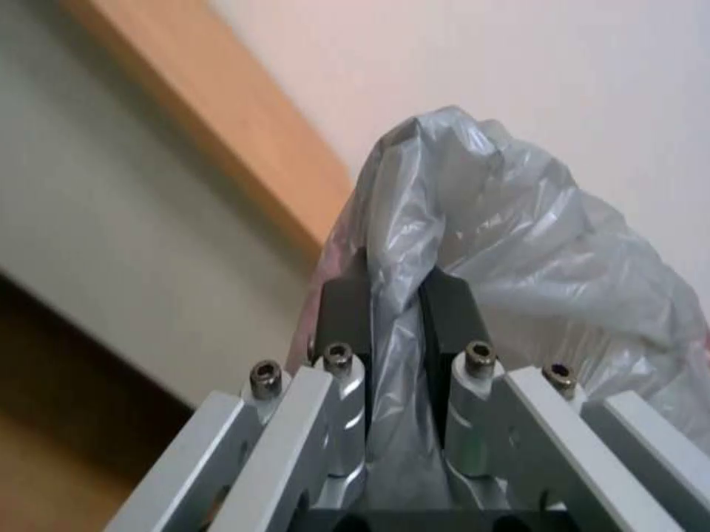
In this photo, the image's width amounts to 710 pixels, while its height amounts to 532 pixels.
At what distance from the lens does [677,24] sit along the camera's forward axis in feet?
1.89

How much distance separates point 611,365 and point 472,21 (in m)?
0.50

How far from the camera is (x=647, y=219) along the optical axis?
684mm

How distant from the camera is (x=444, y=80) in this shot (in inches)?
21.87

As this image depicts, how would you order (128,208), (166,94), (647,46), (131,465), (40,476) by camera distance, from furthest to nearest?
(647,46), (131,465), (40,476), (128,208), (166,94)

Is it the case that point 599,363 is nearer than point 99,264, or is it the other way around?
point 599,363

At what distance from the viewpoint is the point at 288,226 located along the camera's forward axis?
9.24 inches

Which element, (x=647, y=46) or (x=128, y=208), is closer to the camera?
(x=128, y=208)

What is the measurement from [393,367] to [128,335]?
238 mm

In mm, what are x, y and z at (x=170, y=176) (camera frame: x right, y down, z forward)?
(-119, -43, 229)

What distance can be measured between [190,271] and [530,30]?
0.56m

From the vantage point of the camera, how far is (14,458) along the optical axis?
378mm

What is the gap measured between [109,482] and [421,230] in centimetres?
48.9

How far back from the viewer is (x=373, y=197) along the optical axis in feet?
0.42

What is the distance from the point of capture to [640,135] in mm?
628

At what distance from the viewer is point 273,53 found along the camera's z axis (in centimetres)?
51.2

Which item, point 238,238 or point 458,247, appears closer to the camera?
point 458,247

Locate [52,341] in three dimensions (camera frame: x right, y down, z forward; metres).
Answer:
(-0.406, 0.077, 0.472)

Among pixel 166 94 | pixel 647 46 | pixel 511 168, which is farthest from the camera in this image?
pixel 647 46

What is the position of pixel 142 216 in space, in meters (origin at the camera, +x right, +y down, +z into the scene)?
(-0.142, -0.025, 0.236)

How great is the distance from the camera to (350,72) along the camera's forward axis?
0.53 meters

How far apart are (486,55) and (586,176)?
262mm

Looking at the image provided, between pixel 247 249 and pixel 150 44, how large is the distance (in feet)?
0.36
